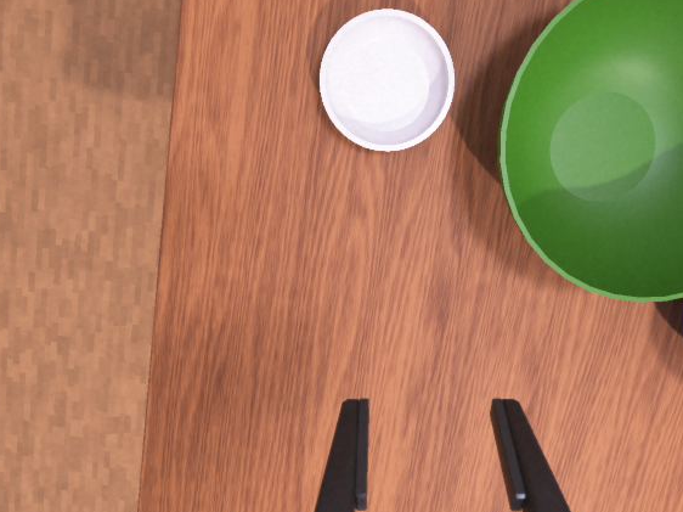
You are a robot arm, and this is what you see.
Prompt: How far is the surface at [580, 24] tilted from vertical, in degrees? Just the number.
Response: 28

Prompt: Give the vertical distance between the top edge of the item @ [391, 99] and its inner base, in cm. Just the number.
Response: 1.7

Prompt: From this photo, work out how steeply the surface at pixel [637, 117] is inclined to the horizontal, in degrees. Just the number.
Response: 0

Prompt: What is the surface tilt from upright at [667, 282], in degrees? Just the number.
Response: 14

